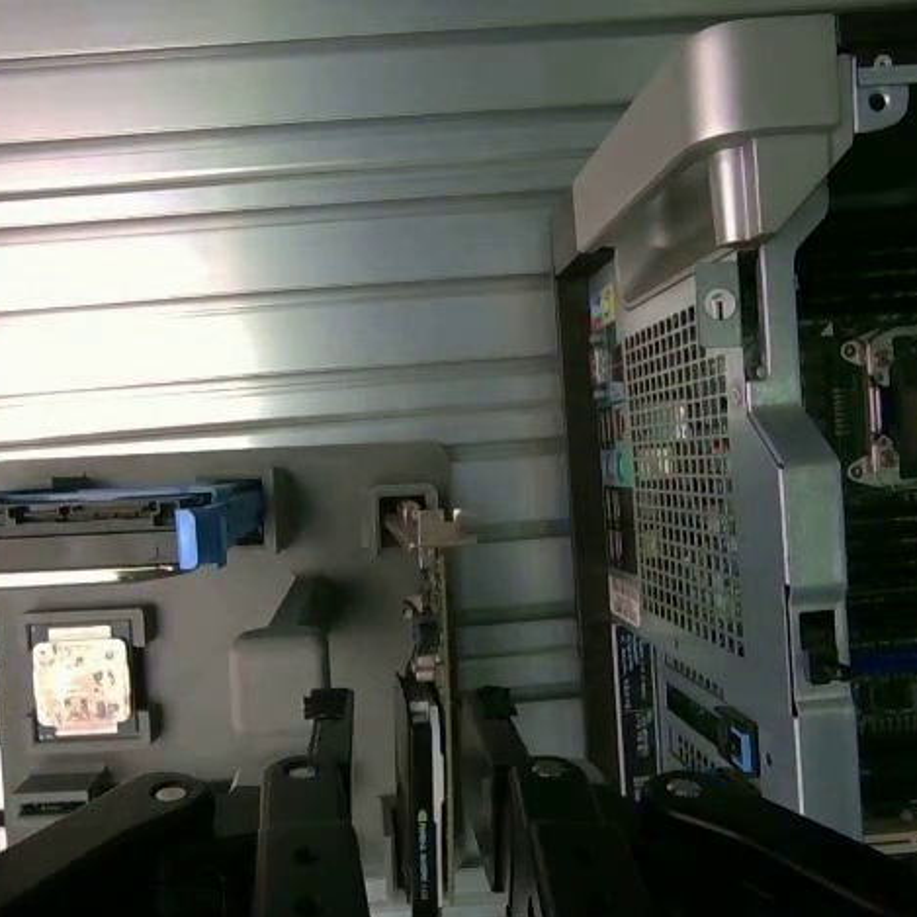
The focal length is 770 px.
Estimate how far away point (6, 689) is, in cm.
36.0
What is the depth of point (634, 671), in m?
0.356
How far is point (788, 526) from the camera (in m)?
0.203
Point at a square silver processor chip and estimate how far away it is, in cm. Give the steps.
Position in the image: (81, 673)
Edges: (79, 628), (85, 734)
Size in the image = √((85 - 79)² + (734 - 628)²) = 106 px
Actual size ≈ 4.8 cm
Depth = focal length · actual size / size in the image = 770 · 4.8 / 106 = 34.9 cm
